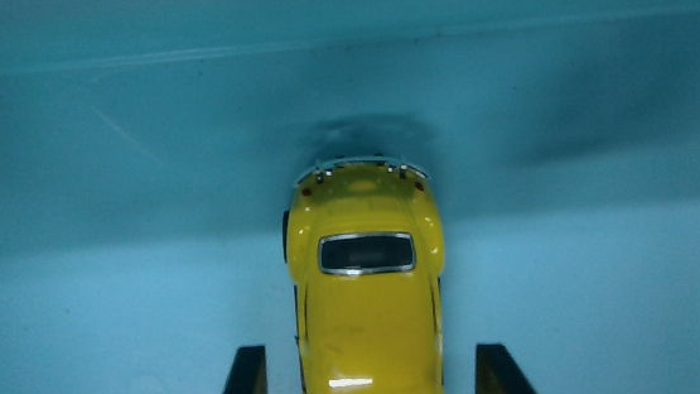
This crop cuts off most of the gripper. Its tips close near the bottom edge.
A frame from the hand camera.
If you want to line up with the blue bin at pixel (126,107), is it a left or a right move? left
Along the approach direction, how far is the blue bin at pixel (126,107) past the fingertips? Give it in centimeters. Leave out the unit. 3.1
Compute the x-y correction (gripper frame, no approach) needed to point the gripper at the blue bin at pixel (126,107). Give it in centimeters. left: 7.5, up: 7.4
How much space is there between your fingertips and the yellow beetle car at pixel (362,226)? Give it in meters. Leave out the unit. 0.042
